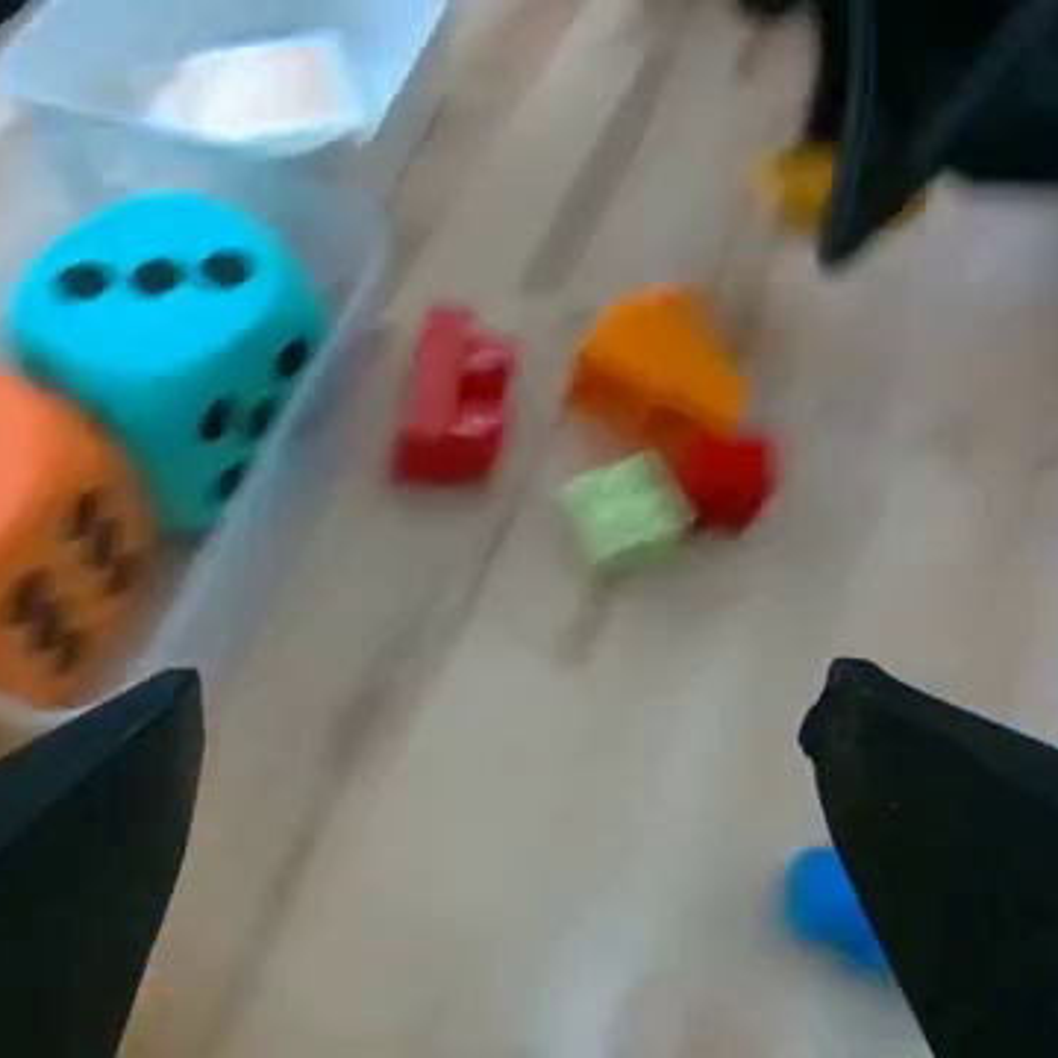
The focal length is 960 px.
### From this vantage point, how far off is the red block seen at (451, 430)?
33.3 cm

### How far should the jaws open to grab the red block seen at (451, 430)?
3.7 cm

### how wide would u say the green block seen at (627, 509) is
4.0 cm

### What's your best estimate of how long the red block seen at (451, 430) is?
6.4 cm

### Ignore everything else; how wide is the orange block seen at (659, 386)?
6.0 cm

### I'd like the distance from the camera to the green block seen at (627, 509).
32.7 cm

